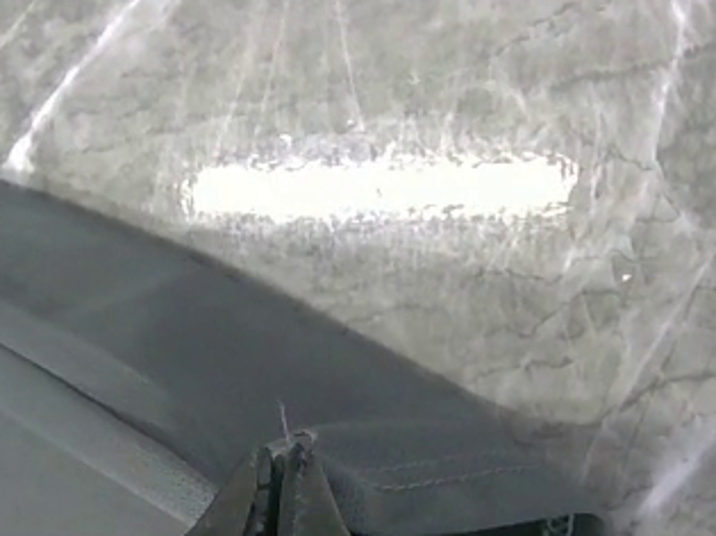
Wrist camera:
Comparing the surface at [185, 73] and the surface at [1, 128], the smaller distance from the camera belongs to the surface at [185, 73].
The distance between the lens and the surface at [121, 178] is 274 millimetres.
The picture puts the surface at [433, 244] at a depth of 223 millimetres.
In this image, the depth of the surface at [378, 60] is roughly 229 millimetres.
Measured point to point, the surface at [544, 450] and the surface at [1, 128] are 208 millimetres apart.
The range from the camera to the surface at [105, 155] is 277 millimetres.
